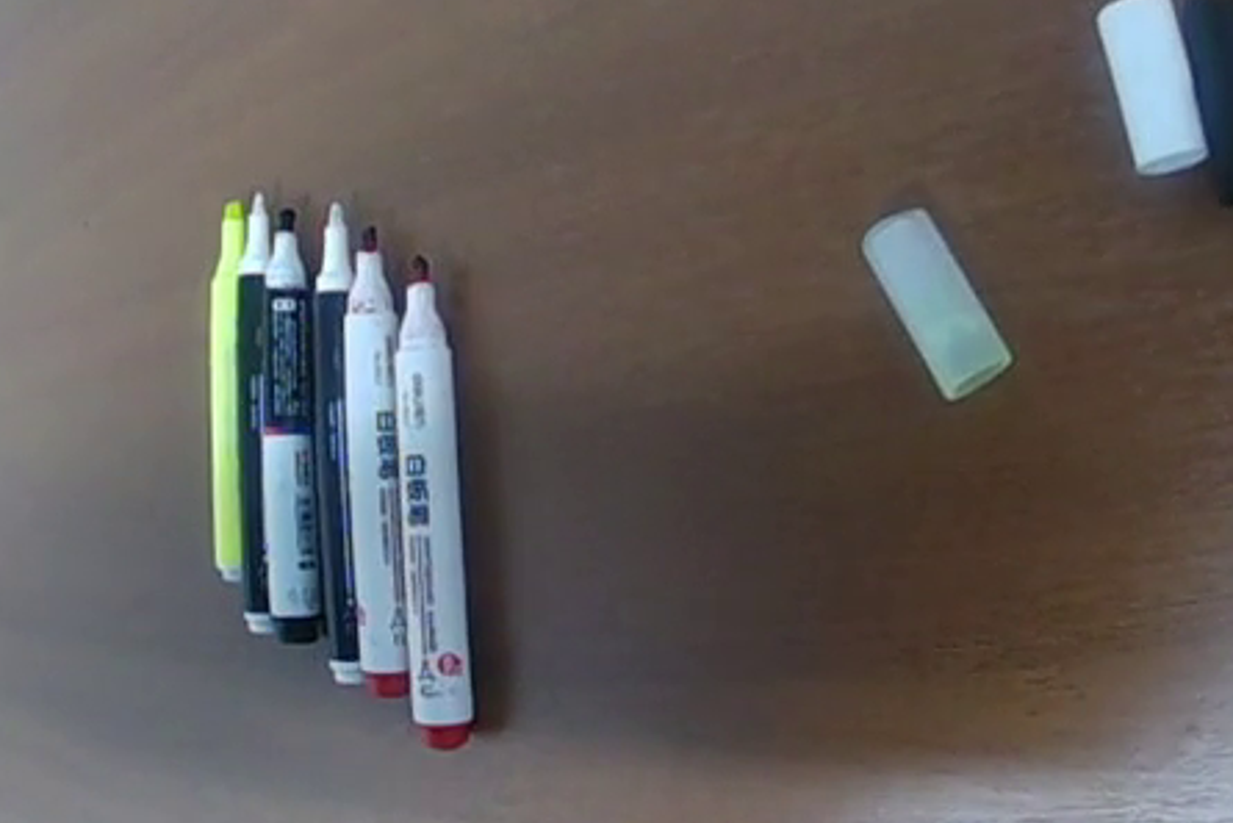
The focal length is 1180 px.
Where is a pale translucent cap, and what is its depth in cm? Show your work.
Pixel: (924, 281)
Edges: (887, 220), (982, 382)
Span in the image = √((982 − 887)² + (382 − 220)²) = 188 px
Actual span ≈ 3.8 cm
Distance = focal length × actual span ÷ span in the image = 1180 × 3.8 ÷ 188 = 23.9 cm
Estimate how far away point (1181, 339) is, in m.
0.201
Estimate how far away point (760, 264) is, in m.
0.259
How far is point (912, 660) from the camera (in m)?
0.231
